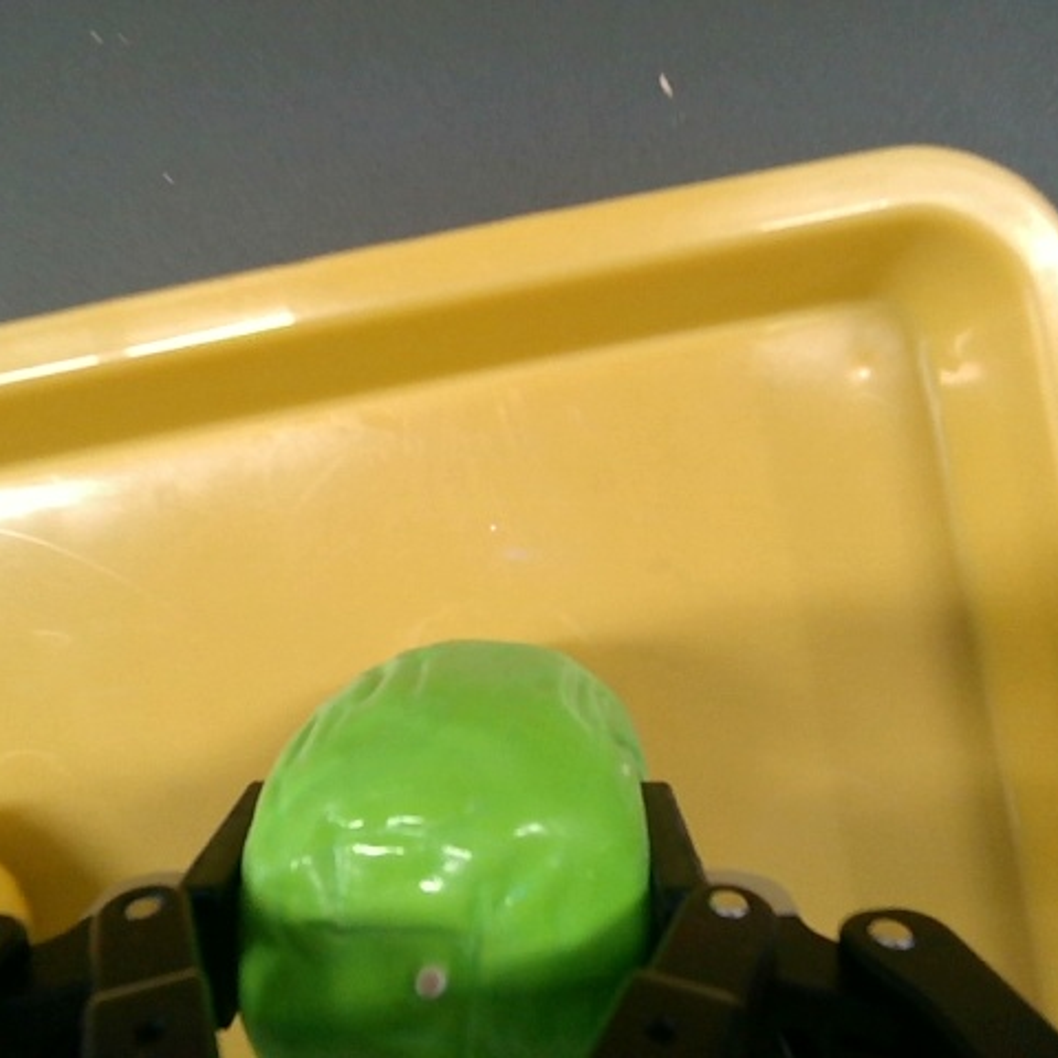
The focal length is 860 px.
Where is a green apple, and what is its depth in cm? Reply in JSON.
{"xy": [446, 849], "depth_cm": 11.4}
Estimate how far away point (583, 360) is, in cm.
19.8
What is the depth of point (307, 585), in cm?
19.7
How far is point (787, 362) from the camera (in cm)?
19.7
